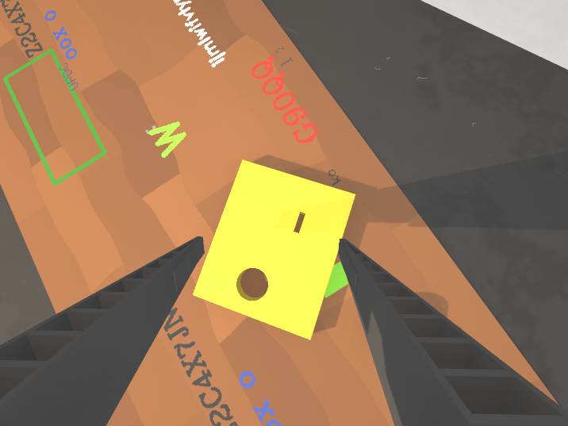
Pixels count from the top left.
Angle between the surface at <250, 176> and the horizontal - 0 degrees
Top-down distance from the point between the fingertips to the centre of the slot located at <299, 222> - 0.024 m
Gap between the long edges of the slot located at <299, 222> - 0.004 m
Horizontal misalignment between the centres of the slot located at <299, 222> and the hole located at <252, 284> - 0.055 m
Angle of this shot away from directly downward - 9 degrees
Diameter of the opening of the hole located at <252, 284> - 0.023 m
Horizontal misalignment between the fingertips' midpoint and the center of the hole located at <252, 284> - 0.032 m
